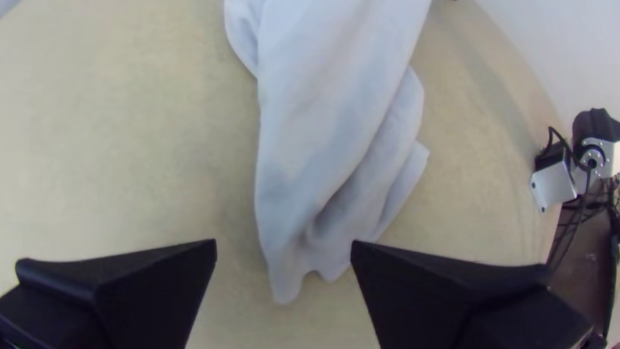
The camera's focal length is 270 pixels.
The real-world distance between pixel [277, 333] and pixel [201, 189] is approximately 10.2 cm.
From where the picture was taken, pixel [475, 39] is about 31.2 cm away.
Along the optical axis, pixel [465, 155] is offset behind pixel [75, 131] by 8.9 cm.
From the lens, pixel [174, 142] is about 15.7 cm away.
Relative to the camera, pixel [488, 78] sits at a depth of 28.6 cm.
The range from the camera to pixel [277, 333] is 14.2 cm.
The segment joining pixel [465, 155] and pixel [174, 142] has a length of 24.9 cm.
